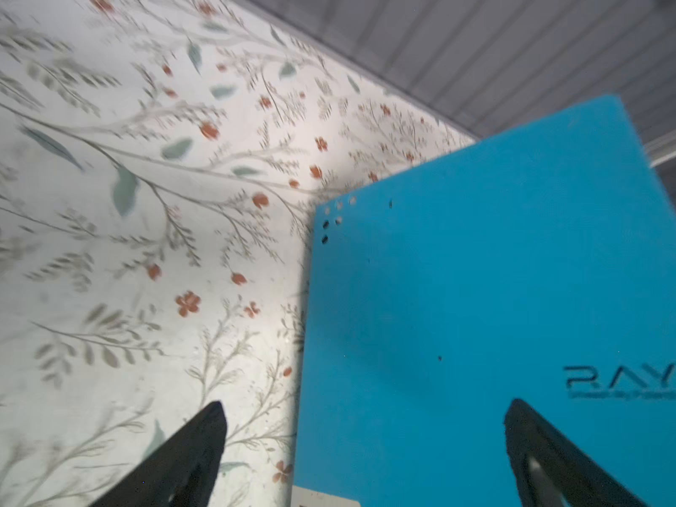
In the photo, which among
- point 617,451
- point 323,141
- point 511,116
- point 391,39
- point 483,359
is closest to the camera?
point 617,451

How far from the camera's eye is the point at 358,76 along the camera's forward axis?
1.349 ft

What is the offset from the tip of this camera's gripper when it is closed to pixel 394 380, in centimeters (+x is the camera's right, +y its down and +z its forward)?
(2.9, 2.6, 8.7)

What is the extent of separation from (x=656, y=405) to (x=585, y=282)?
53 millimetres

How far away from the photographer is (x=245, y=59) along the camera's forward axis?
323 millimetres

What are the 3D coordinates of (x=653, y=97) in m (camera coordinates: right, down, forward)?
(0.603, -0.278, 0.485)

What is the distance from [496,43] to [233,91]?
39.5cm

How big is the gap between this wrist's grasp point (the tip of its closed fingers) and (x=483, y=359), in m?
0.09

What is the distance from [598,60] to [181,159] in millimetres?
629

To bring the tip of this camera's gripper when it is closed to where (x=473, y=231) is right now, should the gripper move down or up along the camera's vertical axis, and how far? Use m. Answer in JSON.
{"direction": "up", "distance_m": 0.064}

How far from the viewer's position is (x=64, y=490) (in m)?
0.17

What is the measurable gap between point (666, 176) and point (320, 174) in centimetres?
81.4

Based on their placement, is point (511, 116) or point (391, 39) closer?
point (391, 39)

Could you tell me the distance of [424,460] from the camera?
0.507ft

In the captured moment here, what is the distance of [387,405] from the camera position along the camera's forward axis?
0.18 meters

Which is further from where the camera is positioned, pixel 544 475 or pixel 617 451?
pixel 617 451

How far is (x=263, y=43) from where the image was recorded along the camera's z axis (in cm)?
34.2

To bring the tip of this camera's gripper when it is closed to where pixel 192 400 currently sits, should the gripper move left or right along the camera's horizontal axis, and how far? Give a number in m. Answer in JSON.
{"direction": "left", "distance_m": 0.106}

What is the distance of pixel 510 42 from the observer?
0.41 meters

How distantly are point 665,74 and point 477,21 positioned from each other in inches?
14.91

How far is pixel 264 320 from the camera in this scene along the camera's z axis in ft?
0.80

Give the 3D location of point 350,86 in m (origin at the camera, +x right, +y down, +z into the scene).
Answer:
(0.019, -0.217, 0.396)

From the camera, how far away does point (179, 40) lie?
29.1 cm

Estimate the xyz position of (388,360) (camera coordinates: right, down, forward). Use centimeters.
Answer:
(3.4, 6.7, 18.8)

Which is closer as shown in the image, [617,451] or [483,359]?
[617,451]

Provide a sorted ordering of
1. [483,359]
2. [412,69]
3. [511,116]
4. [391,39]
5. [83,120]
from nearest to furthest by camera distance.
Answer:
[483,359] < [83,120] < [391,39] < [412,69] < [511,116]

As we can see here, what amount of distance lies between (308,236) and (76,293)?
6.65 inches
